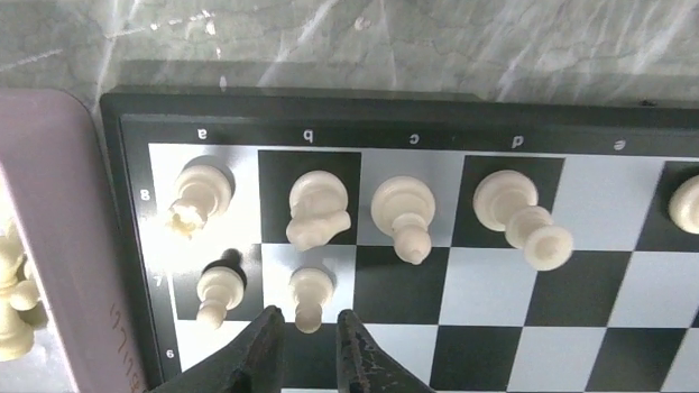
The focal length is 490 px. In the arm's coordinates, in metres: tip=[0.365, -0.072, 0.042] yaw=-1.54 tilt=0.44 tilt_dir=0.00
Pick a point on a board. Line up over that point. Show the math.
Board: at (659, 327)
Going straight down, the gripper lands at: (310, 307)
Error right in the image: about 0.129 m
Error up in the image: about -0.019 m
Image right, in the arm's axes = (cos(yaw), sin(yaw)) = (cos(-1.54), sin(-1.54)) = (0.031, -1.000)
Image up, in the arm's axes = (-sin(yaw), cos(yaw)) = (1.000, 0.031)
Move = error right * image right + error up * image up = 0.129 * (0.031, -1.000) + (-0.019) * (1.000, 0.031) = (-0.015, -0.130) m
Target = tip + move = (0.365, -0.072) + (-0.015, -0.130) = (0.350, -0.202) m
Length of the move = sqrt((-0.015)^2 + (-0.130)^2) = 0.131 m
Lined up before moving (within 0.02 m)? 0.131 >= 0.02, so no
